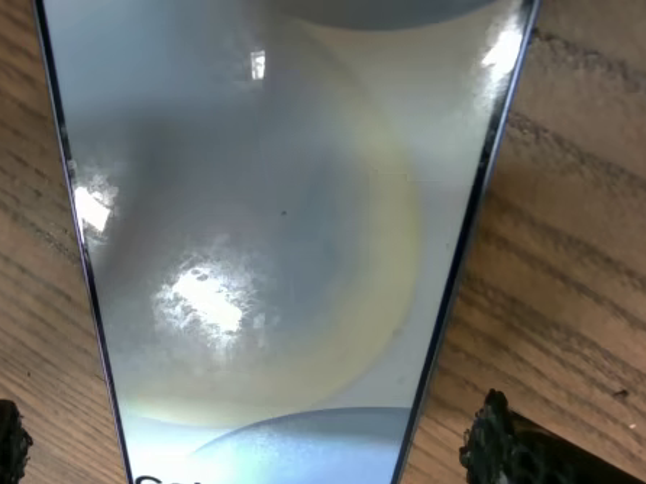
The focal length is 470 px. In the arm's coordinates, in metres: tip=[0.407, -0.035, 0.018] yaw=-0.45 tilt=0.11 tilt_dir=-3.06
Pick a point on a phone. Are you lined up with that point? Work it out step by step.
Phone: at (280, 123)
Spot straight below the gripper: (256, 378)
Gap right in the image ≈ 0.003 m
Gap up in the image ≈ 0.058 m
Image right, in the arm's axes = (cos(yaw), sin(yaw)) = (cos(-0.45), sin(-0.45)) = (0.900, -0.435)
Image up, in the arm's axes = (-sin(yaw), cos(yaw)) = (0.435, 0.900)
Move = gap right * image right + gap up * image up = 0.003 * (0.900, -0.435) + 0.058 * (0.435, 0.900) = (0.028, 0.051) m
Target = tip + move = (0.407, -0.035) + (0.028, 0.051) = (0.435, 0.016) m
Length of the move = sqrt(0.028^2 + 0.051^2) = 0.058 m
Lined up (within 0.02 m)? 0.058 >= 0.02, so no
